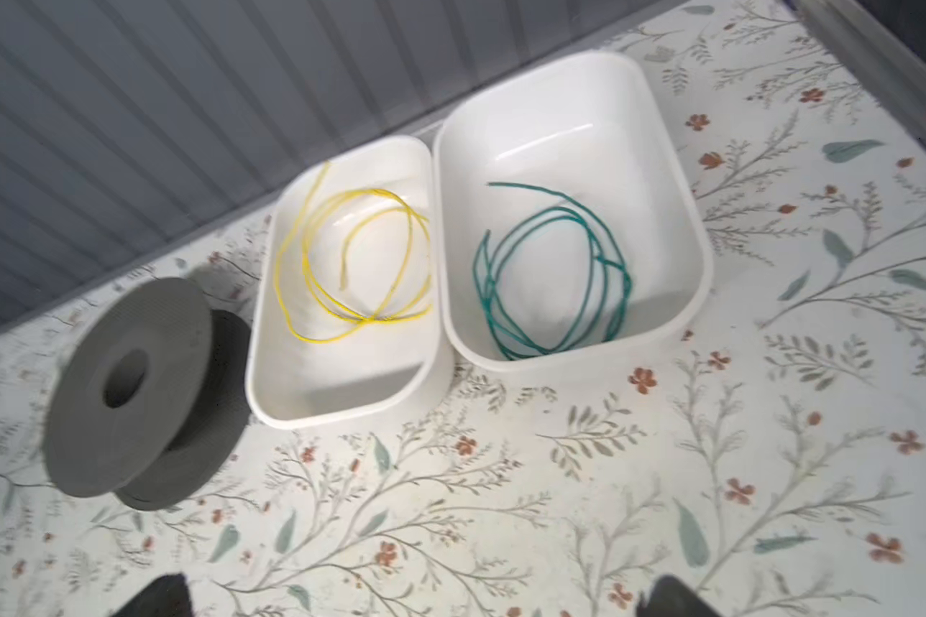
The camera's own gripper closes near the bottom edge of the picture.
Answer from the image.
### Relative to where the hand is now, is the spool located at column 148, row 414 left or right?
Left

### What's the z-distance of the spool located at column 148, row 414 from the camera? No need to be exact. Don't use digits.
Forty-one centimetres

